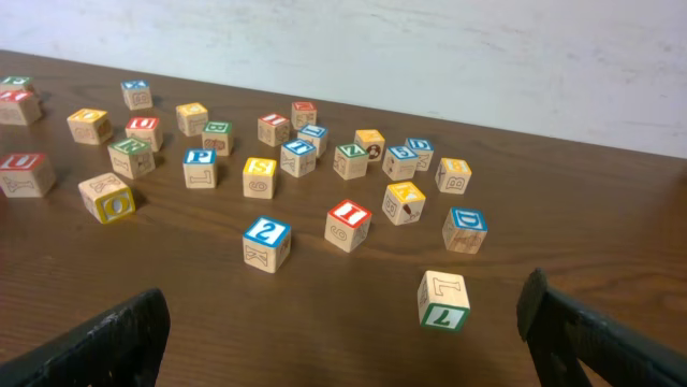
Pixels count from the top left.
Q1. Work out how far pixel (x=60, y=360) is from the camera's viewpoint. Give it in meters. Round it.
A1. 0.06 meters

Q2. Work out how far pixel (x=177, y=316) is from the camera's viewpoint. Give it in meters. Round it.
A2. 0.25 meters

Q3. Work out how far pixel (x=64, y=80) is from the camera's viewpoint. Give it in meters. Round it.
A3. 0.54 meters

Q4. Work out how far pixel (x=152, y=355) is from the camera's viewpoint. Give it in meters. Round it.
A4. 0.09 meters

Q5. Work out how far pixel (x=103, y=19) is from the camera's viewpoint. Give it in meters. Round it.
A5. 0.56 meters

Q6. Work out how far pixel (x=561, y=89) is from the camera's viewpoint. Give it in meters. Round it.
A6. 0.55 meters

